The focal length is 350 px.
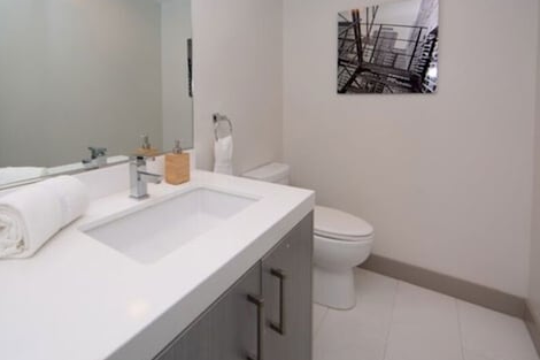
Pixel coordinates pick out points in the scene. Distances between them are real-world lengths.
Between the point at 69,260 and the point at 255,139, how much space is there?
5.54ft

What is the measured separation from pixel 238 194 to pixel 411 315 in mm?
1323

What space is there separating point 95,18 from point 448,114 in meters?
1.80

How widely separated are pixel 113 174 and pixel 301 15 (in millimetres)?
1814

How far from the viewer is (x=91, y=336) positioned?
45cm

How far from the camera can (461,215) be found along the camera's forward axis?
2086mm

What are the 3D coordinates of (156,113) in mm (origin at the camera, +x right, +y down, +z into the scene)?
(-487, -284, 1486)

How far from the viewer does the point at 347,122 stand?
2374mm

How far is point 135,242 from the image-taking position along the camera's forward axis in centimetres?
106

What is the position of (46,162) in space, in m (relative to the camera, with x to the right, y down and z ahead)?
(-0.68, -0.05, 1.02)

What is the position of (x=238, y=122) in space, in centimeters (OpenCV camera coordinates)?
(-19, -33, 208)

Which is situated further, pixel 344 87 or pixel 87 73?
pixel 344 87

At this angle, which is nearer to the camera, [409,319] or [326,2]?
[409,319]

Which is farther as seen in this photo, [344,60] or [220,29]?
[344,60]

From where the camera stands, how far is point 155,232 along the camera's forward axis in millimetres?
1138

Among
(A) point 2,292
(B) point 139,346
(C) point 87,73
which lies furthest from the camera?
(C) point 87,73

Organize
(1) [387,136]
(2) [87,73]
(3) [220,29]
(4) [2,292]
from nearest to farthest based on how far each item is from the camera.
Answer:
(4) [2,292] → (2) [87,73] → (3) [220,29] → (1) [387,136]

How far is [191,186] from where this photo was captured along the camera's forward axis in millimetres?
1323

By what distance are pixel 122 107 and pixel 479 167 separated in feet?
5.98

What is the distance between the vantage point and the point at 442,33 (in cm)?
203

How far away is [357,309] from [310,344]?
0.77 m

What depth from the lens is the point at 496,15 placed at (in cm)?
190

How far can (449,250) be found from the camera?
2141 mm
